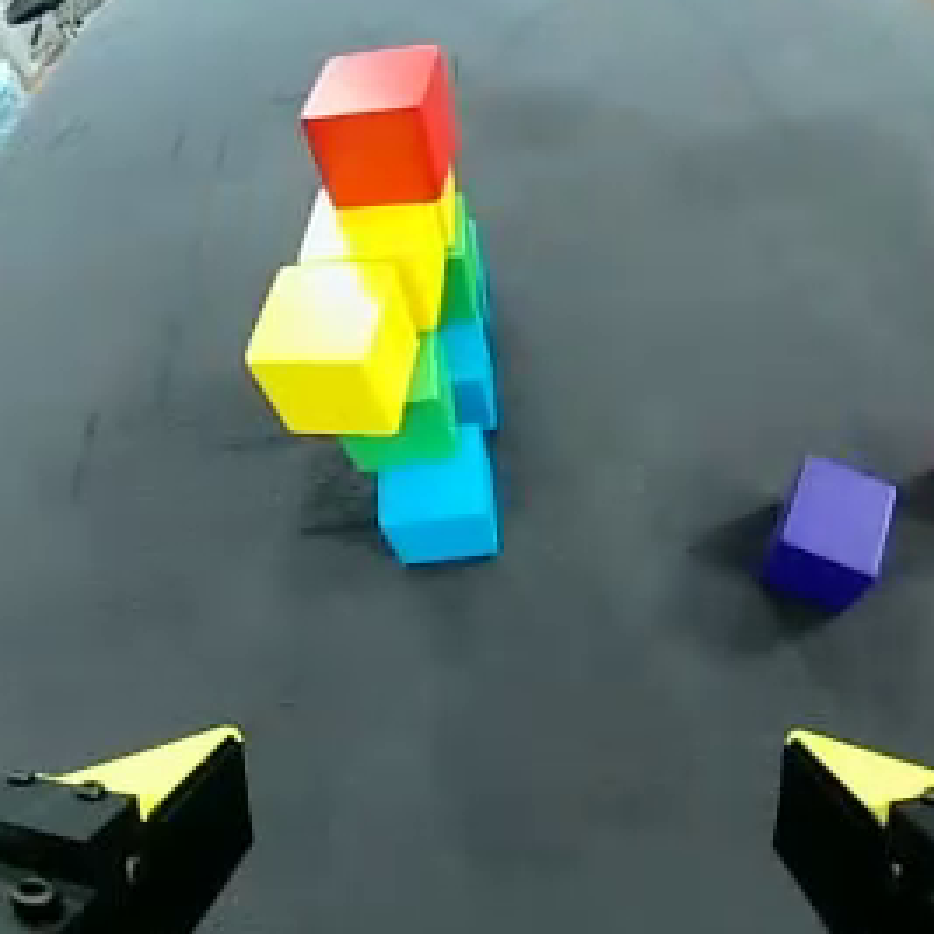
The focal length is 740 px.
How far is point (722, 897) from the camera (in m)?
0.17
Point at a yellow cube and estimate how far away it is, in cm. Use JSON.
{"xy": [330, 344], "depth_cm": 15.7}
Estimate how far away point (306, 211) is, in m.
0.32
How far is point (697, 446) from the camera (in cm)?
23.9
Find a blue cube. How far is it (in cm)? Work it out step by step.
Position in the image: (432, 508)
Edges: (380, 506), (491, 490)
Size in the image = √((491 − 380)² + (506 − 490)²) = 112 px
Physical size ≈ 3.1 cm
Depth = focal length × physical size / size in the image = 740 × 3.1 / 112 = 20.5 cm
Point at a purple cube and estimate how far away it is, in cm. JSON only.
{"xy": [820, 561], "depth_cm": 18.8}
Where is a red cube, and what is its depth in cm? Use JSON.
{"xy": [379, 110], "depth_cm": 15.2}
